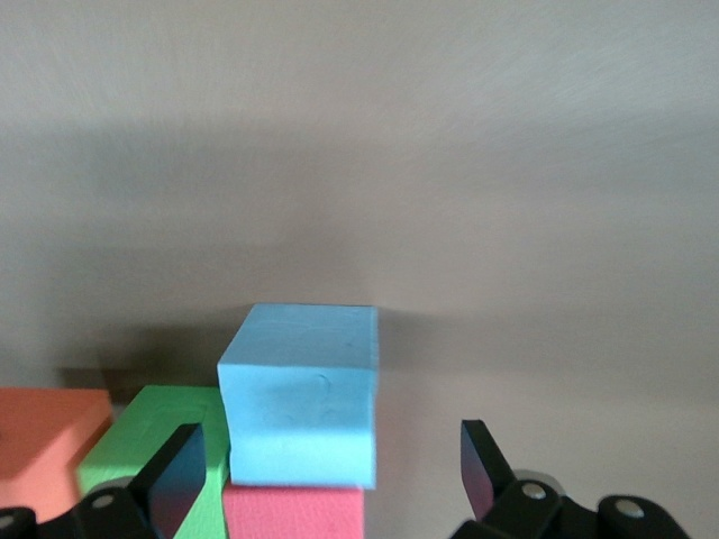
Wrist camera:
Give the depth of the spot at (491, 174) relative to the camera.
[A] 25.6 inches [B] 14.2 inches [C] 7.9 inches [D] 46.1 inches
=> [C] 7.9 inches
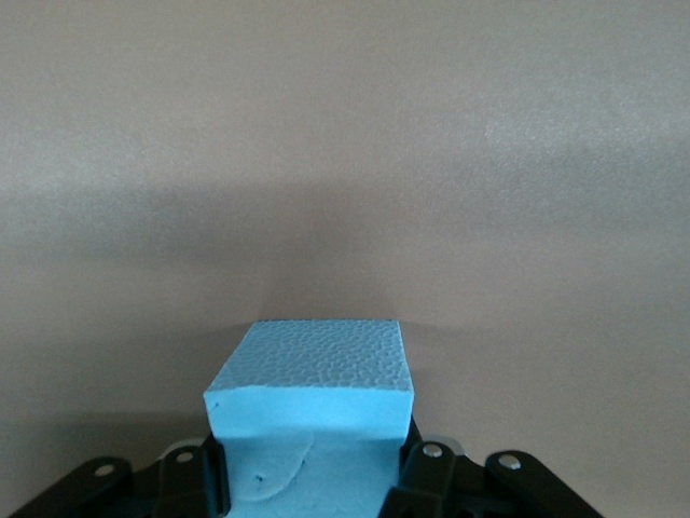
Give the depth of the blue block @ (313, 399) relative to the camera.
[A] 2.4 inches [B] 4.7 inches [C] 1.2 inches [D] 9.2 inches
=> [B] 4.7 inches
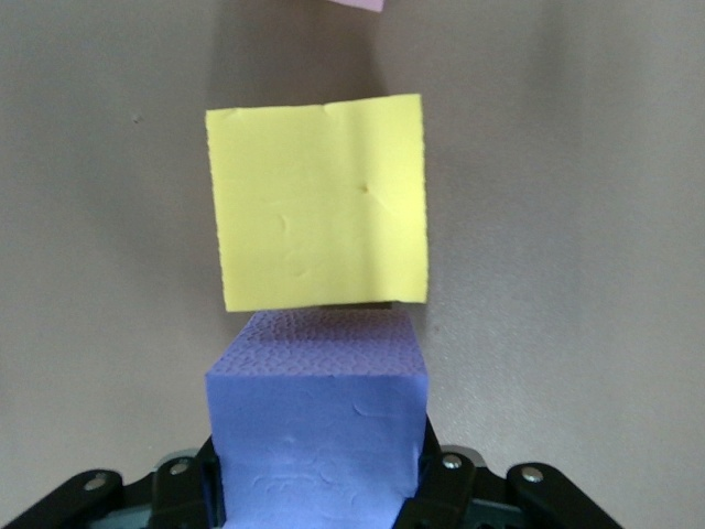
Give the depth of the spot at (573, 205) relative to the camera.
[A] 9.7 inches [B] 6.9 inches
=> [B] 6.9 inches
